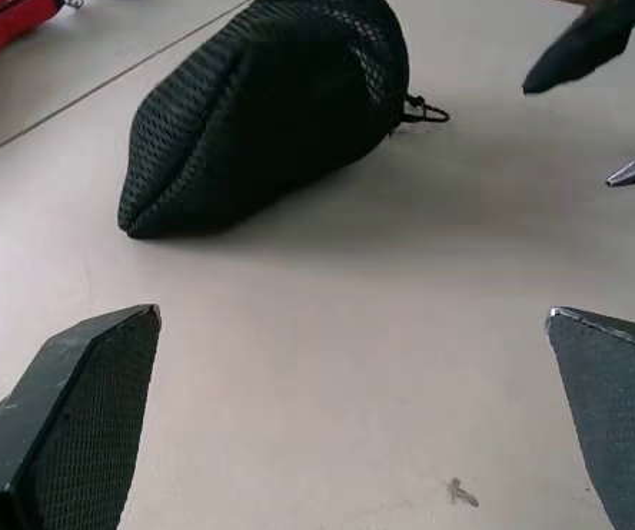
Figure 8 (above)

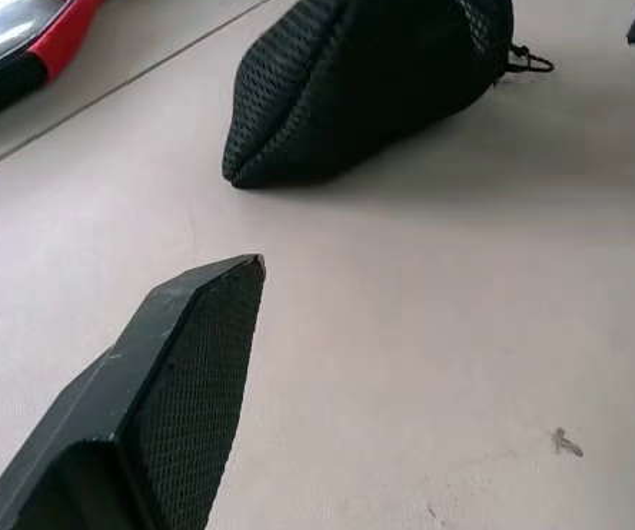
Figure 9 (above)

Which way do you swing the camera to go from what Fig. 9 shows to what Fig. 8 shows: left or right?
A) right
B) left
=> A
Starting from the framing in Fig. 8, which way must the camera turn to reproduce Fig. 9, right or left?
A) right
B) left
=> B
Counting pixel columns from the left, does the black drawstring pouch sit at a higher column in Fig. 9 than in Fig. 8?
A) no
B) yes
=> B
